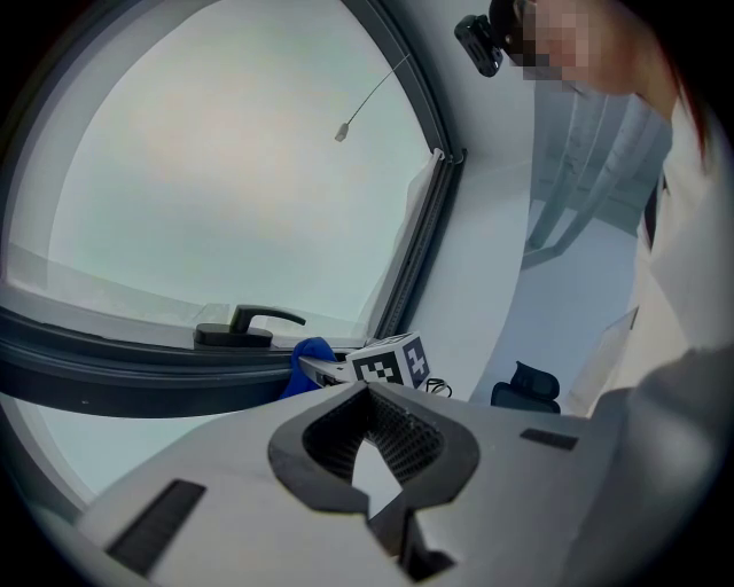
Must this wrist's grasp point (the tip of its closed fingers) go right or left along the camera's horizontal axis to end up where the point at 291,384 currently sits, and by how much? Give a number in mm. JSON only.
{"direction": "left", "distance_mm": 135}

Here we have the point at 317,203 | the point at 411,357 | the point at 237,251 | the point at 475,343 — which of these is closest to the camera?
the point at 411,357

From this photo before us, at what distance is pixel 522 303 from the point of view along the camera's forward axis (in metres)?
1.103

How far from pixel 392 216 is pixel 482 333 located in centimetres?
41.1

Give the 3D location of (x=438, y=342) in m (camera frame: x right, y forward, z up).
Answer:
(0.216, 0.477, -0.139)

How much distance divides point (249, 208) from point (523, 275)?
1.753m

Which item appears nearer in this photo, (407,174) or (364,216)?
(364,216)

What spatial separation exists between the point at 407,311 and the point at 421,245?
0.685ft

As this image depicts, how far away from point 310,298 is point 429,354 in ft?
1.231

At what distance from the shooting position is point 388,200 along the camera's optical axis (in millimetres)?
422

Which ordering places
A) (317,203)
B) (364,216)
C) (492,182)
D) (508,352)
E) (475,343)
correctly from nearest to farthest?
(317,203), (364,216), (475,343), (492,182), (508,352)

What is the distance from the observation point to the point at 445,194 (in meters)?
0.523

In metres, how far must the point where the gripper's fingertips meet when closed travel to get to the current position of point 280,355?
0.215

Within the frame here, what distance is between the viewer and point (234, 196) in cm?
18.2

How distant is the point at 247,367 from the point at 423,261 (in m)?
0.521

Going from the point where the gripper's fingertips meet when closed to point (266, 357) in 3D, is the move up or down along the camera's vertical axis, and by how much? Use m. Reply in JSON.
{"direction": "down", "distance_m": 0.043}

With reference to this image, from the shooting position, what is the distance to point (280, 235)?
254mm

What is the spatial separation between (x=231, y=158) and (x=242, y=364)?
0.282 meters

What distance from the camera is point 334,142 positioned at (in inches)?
10.00

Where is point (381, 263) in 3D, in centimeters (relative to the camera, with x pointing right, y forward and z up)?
(4.6, 48.7, 9.2)

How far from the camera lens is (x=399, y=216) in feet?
1.589

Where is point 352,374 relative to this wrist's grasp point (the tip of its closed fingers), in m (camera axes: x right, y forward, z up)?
(-0.022, 0.077, -0.037)

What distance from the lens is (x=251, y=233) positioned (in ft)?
0.717

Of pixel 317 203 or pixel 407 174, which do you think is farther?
pixel 407 174

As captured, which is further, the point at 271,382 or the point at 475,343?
the point at 475,343

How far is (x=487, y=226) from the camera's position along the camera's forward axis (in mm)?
459

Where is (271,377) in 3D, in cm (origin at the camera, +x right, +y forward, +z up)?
(-14.5, 23.3, -12.8)
